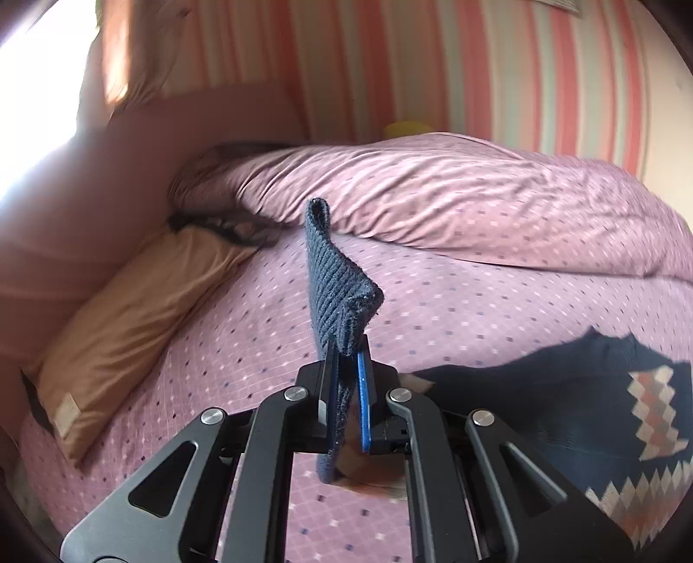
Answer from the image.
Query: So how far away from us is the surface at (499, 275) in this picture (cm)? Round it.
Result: 49 cm.
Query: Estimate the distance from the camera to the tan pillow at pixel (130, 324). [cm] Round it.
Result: 40 cm.
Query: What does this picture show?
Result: A gripper holds up part of a dark blue knitted garment above a bed with a pink patterned sheet.
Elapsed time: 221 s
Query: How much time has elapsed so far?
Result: 221 s
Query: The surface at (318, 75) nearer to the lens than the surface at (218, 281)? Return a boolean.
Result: False
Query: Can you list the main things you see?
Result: Bed, rolled bedding, tan pillow, dark sweater, gripper
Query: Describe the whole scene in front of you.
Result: Your black gripper is pinching a piece of dark blue knitwear over a bed covered in a pink patterned sheet. A tan pillow lies on the left, and bunched-up pink bedding stretches across the back. Behind the bed is a wall with colorful vertical stripes, and bright light comes in from the upper left.
